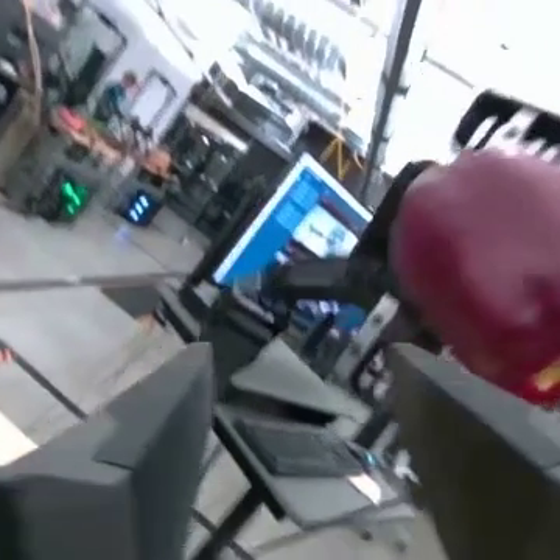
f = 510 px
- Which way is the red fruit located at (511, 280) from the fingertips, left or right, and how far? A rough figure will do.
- Best guess: 7 centimetres to the right.
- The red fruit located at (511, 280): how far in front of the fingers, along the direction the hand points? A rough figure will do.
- 5 centimetres from the fingertips.
